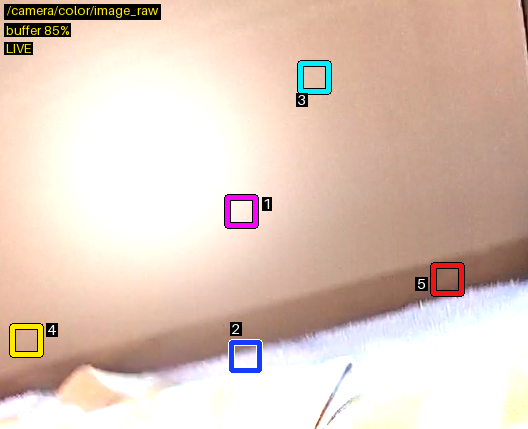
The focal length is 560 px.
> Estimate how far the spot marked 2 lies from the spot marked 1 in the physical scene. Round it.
Straight line: 9cm.
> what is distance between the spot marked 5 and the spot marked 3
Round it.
It's about 12cm.
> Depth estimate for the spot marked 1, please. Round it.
About 25cm from the camera.
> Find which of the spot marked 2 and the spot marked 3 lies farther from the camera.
The spot marked 2 sits farther back.
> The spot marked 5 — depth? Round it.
27cm from the camera.
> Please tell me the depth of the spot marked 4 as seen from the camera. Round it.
30cm from the camera.
